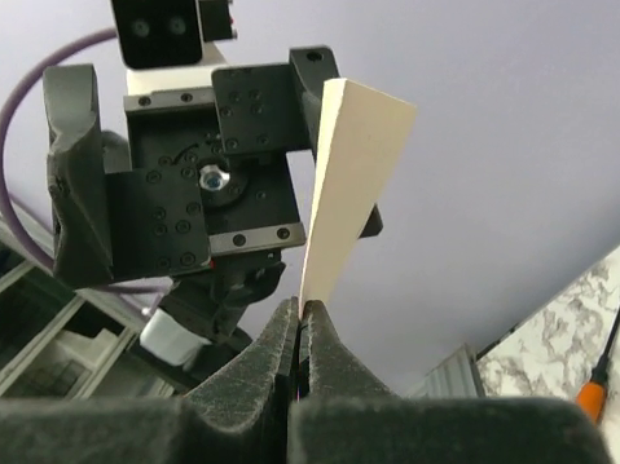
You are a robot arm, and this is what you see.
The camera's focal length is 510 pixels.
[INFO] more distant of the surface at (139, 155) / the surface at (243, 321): the surface at (243, 321)
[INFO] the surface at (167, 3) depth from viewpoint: 26.1 centimeters
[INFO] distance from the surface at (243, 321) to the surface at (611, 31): 67.3 centimeters
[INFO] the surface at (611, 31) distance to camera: 62.2 centimeters
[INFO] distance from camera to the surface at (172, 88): 26.6 centimeters
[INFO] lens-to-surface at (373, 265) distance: 79.3 centimeters
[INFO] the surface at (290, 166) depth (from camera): 73.8 centimeters
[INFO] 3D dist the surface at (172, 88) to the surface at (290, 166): 47.4 centimeters
